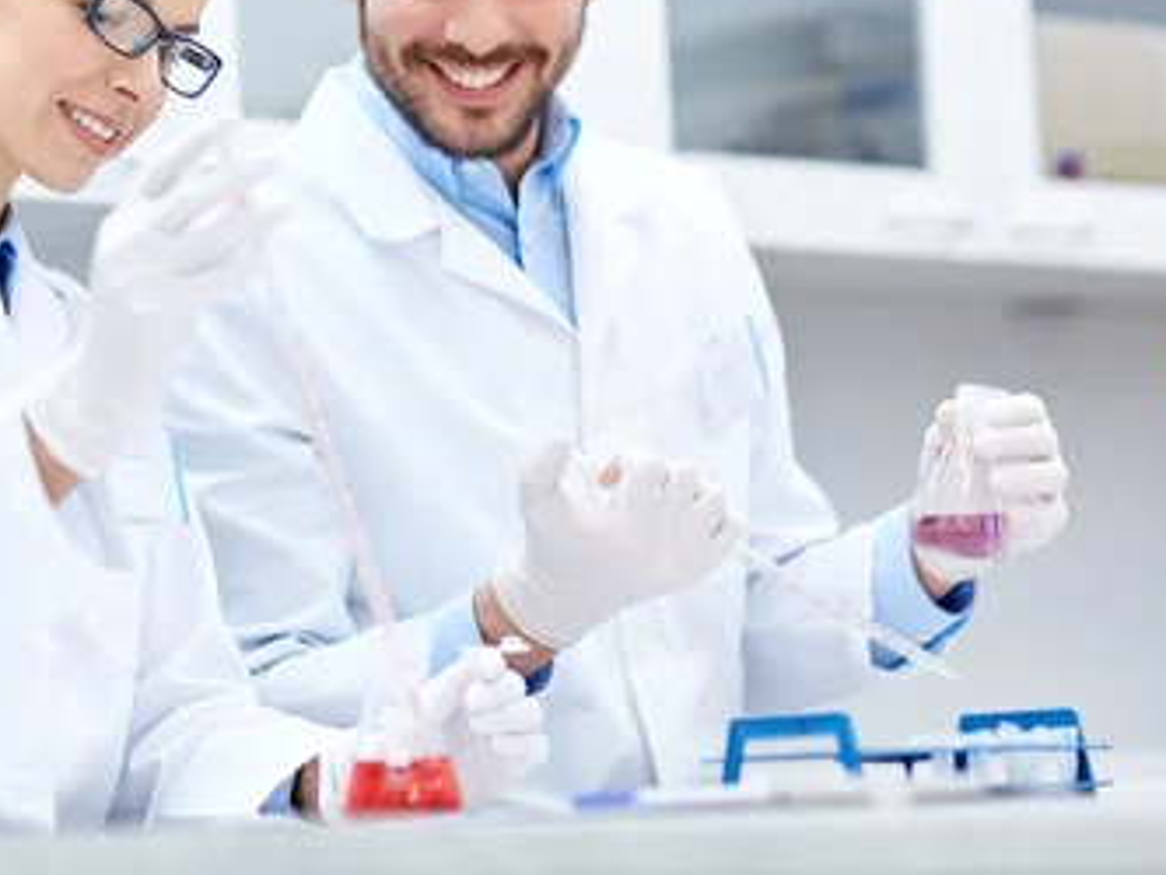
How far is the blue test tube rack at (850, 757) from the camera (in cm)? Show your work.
Edge pixels: (727, 739), (1091, 749)
Actual size ≈ 21.5 cm
Size in pixels = √((1091 - 727)² + (749 - 739)²) = 364 px
Focal length ≈ 3150 px
Depth = focal length · actual size / size in pixels = 3150 · 21.5 / 364 = 186.1 cm
